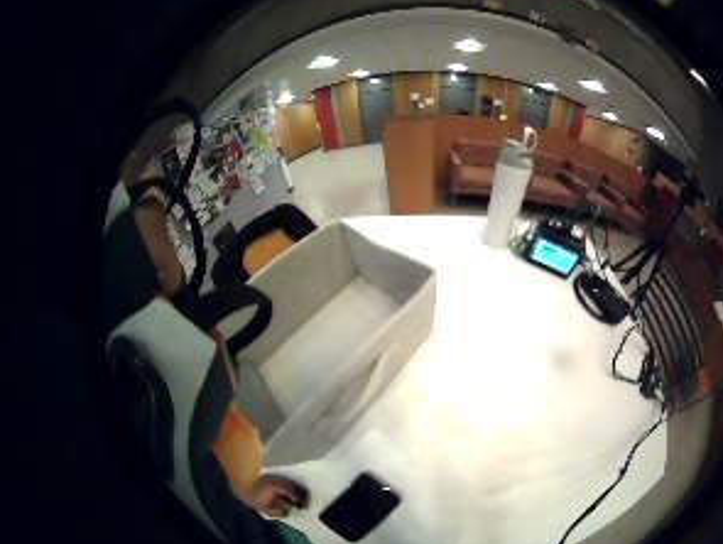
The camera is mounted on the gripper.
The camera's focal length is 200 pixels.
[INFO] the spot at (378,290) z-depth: 0.44 m
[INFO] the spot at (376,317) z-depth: 0.39 m
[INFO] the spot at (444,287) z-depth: 0.41 m
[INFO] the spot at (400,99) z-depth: 4.07 m
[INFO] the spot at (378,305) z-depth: 0.41 m
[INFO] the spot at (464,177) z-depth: 1.30 m
